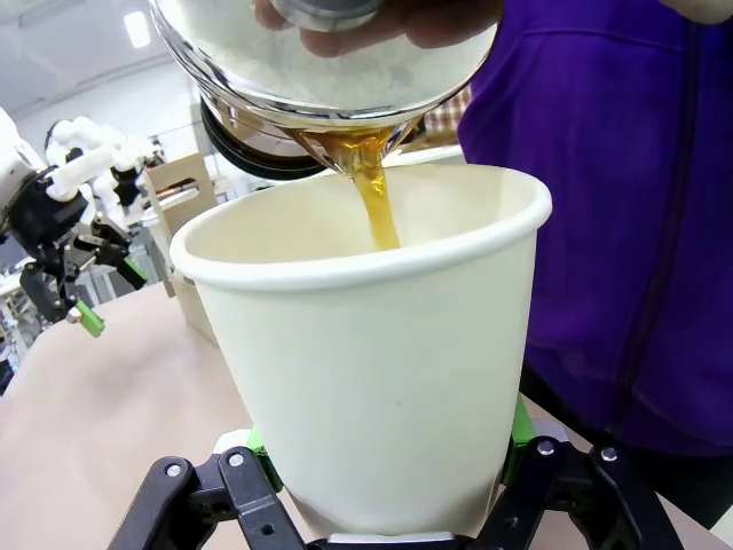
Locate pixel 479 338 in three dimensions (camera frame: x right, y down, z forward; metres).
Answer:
(0.019, 0.009, 0.069)

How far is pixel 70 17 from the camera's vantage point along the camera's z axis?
2244 millimetres

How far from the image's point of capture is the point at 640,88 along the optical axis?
0.172 m

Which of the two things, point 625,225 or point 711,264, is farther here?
point 625,225

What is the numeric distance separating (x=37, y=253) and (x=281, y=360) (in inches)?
15.92

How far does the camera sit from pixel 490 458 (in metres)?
0.090

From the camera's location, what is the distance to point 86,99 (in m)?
4.470

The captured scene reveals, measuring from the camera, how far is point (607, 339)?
23.8 centimetres

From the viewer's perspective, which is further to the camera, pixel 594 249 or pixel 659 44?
pixel 594 249

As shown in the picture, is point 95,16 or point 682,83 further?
point 95,16

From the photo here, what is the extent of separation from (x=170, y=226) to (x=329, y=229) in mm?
379

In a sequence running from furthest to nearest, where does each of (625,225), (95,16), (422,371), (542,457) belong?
(95,16) > (625,225) > (542,457) > (422,371)

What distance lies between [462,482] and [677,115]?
0.207 m

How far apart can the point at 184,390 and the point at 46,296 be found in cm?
17.6

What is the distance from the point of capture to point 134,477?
289 millimetres

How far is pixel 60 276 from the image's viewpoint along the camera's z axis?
1.103ft

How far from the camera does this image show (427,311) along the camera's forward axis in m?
0.063

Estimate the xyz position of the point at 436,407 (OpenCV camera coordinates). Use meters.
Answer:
(0.013, 0.022, 0.073)

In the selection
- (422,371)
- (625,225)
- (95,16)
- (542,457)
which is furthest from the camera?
(95,16)

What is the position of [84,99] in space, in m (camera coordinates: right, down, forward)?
(-3.967, -2.593, 4.460)

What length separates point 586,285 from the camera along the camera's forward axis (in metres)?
0.242

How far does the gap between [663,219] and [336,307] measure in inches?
8.31

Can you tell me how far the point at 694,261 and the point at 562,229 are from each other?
0.295ft
